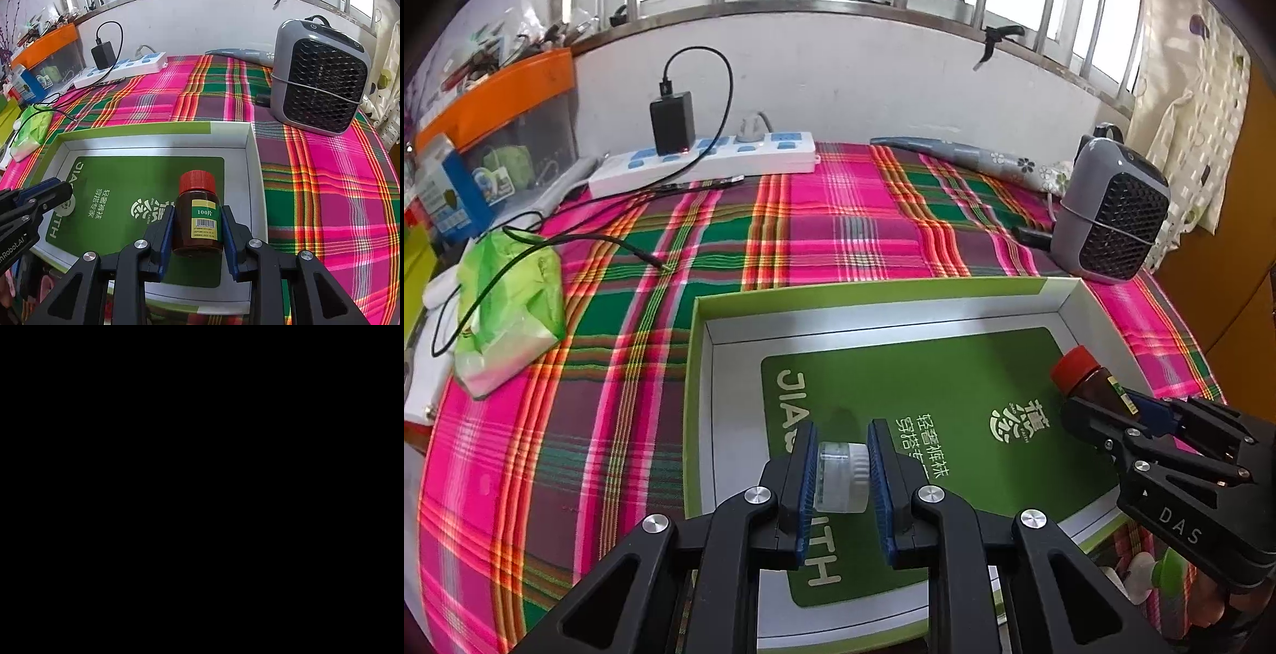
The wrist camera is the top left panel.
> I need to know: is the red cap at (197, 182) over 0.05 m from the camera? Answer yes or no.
Yes.
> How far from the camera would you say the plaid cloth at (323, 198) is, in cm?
About 13.3 cm.
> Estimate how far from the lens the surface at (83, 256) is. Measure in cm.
About 5.8 cm.
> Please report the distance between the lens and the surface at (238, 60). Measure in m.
About 0.335 m.
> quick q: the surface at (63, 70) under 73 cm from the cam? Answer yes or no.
Yes.
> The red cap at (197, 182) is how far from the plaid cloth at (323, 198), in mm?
About 124 mm.
